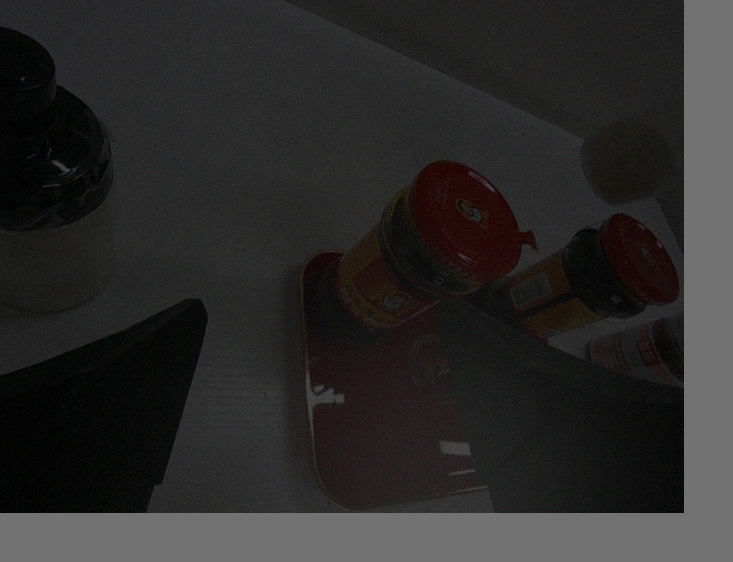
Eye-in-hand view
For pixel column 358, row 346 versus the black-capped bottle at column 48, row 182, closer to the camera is the black-capped bottle at column 48, row 182.
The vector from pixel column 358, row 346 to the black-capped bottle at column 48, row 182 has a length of 20.3 cm.
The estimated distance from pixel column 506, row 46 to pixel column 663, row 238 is 39.1 cm.
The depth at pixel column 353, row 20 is 51.9 cm.
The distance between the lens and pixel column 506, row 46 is 55.3 cm.
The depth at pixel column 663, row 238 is 64.4 cm.
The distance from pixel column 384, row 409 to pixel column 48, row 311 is 21.3 cm.
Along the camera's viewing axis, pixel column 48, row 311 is 22.3 cm out.
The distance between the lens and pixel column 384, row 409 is 28.6 cm.
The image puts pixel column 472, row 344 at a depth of 11.4 cm.
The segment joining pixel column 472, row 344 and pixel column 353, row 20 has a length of 52.0 cm.
